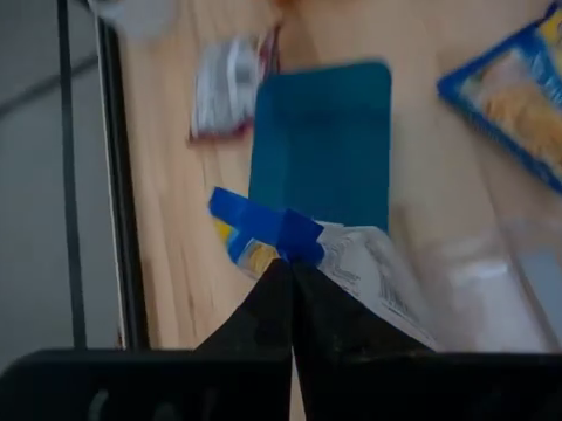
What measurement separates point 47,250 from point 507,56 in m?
1.992

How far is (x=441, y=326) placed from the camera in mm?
340

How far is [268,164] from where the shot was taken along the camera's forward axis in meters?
0.395

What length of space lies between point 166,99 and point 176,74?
3.7 centimetres

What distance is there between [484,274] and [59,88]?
2272mm

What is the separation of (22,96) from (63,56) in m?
0.352

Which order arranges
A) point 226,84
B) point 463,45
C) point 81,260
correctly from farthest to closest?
point 81,260 → point 226,84 → point 463,45

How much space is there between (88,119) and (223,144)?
5.627 feet

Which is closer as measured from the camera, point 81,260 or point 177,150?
point 177,150

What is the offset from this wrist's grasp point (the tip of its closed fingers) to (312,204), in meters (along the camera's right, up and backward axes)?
(0.028, 0.027, -0.294)

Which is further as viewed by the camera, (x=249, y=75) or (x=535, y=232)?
(x=249, y=75)

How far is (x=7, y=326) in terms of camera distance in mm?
1765

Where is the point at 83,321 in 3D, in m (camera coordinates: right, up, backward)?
(-0.870, -0.487, -1.610)

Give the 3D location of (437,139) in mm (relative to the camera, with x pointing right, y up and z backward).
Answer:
(149, 68, -370)

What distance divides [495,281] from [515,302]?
0.86 inches

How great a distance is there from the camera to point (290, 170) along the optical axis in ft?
1.378

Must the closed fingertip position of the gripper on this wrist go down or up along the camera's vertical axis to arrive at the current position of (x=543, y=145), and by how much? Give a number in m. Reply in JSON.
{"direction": "up", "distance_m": 0.070}

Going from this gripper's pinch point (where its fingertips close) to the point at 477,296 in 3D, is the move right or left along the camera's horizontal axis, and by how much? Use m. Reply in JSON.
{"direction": "right", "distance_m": 0.165}

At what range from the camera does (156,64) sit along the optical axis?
519 millimetres

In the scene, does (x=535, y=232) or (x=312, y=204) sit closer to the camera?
(x=535, y=232)

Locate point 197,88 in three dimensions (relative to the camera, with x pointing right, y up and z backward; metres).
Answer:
(-0.099, 0.144, -0.443)

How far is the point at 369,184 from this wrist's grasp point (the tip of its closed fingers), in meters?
0.291

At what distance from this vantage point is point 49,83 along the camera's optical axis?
2.022 meters

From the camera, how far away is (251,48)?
0.421 m

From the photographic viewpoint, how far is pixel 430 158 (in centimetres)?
37.0

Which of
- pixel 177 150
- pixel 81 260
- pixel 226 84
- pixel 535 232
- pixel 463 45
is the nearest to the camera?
pixel 535 232

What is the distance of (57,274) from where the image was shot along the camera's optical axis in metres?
1.720
